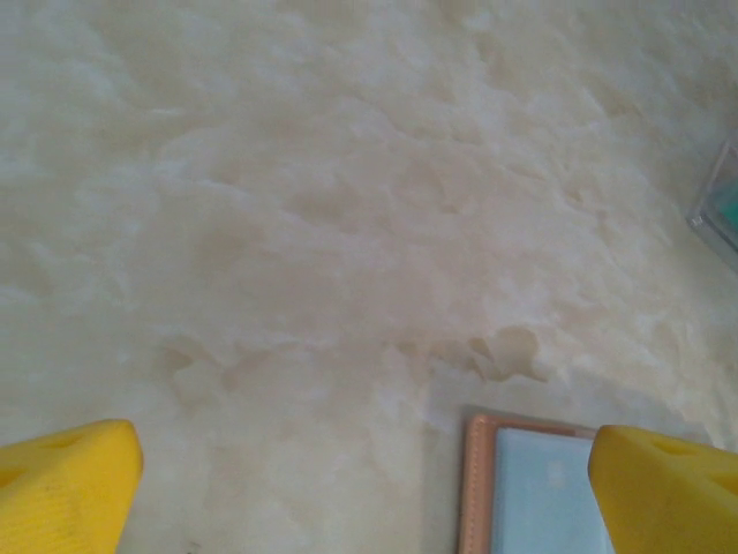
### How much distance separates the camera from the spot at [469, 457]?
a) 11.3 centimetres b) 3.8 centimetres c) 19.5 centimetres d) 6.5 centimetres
c)

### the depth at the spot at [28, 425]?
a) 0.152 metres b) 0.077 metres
a)

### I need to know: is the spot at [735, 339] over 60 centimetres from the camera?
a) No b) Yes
a)

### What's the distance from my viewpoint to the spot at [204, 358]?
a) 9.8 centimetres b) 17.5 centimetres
b)

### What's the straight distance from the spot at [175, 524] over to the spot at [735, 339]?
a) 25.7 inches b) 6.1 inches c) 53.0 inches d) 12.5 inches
d)

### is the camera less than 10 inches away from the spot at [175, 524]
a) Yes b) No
a)

